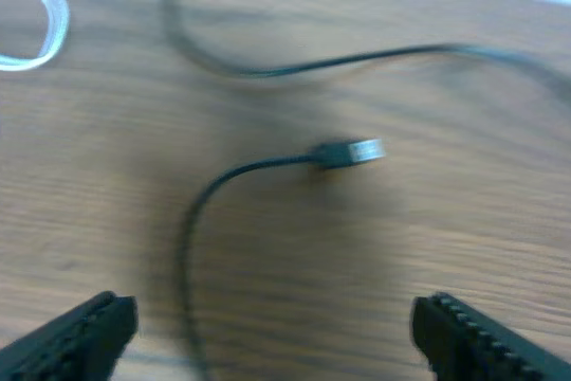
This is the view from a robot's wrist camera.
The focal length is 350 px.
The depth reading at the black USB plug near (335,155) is 21.0 cm.
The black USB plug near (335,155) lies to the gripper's right.
